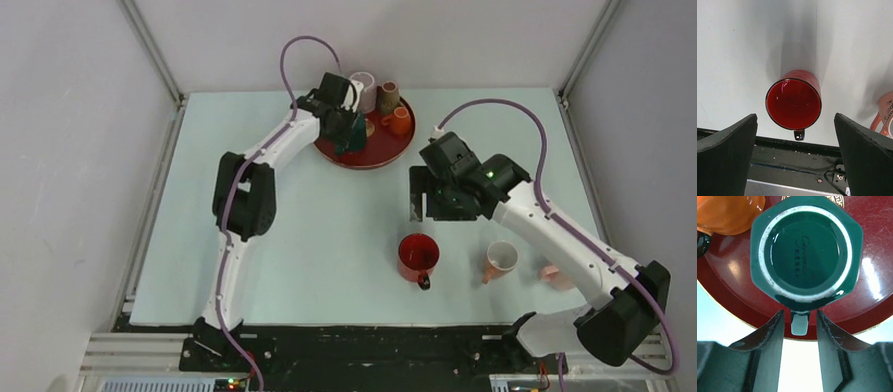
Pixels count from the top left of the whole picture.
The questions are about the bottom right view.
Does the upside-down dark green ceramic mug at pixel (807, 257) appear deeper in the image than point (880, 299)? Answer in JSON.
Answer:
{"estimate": false}
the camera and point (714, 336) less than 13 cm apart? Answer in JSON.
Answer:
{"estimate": false}
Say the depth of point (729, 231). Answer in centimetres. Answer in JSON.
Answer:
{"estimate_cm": 16.7}
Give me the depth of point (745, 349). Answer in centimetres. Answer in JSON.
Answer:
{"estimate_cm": 6.6}
